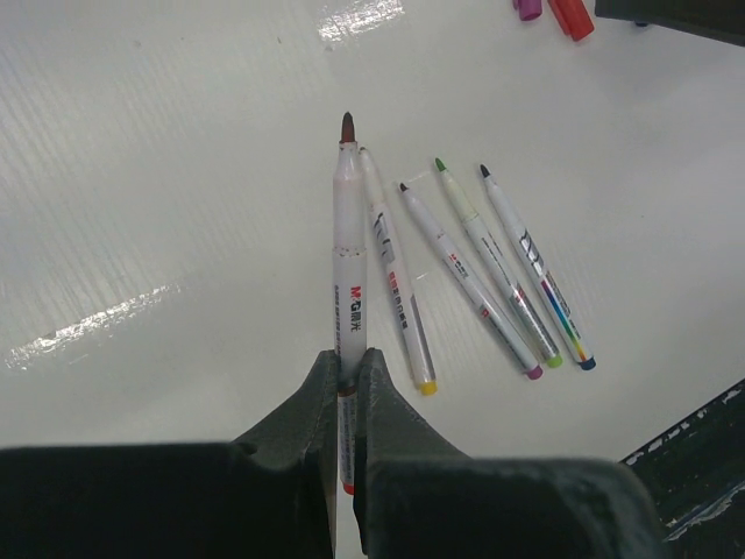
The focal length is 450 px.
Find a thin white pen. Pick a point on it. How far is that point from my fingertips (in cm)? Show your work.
Where the fingertips would meet: pixel (353, 359), depth ≈ 14.8 cm
Thin white pen: pixel (484, 305), depth ≈ 24.1 cm
Forward = object depth - fingertip depth = 24.1 - 14.8 = 9.3 cm
Right of the fingertips ≈ 6.5 cm
Down from the fingertips ≈ -1.3 cm
Straight-line distance = √(forward² + right² + down²) = √(9.3² + 6.5² + (-1.3)²) = 11.4 cm
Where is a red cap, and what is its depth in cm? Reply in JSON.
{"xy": [583, 26], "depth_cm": 24.5}
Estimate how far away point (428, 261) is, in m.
0.237
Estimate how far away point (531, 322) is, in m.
0.250
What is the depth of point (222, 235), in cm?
20.8
